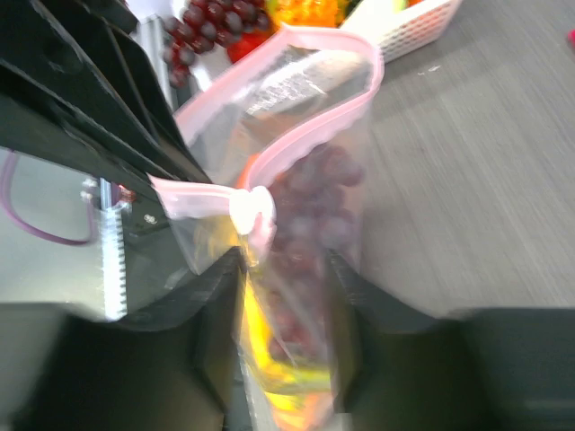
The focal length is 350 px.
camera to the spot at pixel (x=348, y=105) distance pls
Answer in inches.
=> 6.8 inches
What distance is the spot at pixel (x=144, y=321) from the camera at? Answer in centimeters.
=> 7.0 centimeters
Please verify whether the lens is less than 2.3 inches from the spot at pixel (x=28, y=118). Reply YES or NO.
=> NO
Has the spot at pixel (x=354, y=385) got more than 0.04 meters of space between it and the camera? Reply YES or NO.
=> YES
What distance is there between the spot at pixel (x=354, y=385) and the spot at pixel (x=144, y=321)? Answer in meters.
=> 0.049 meters
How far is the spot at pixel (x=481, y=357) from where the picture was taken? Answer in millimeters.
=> 35 millimeters
